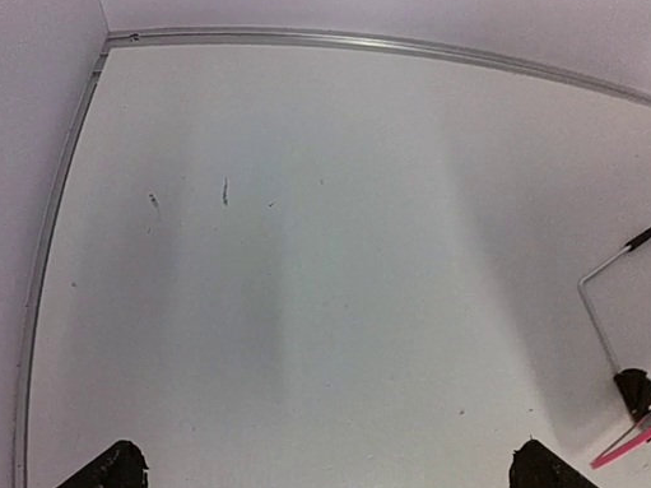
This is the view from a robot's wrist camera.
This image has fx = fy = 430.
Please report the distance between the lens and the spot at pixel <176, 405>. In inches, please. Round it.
11 in from the camera.
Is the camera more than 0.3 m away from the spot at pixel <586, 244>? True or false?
True
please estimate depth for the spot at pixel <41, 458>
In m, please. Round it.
It's 0.26 m away.
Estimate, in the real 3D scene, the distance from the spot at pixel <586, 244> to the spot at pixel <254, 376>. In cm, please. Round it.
Roughly 34 cm.
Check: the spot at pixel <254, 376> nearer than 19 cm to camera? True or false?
False
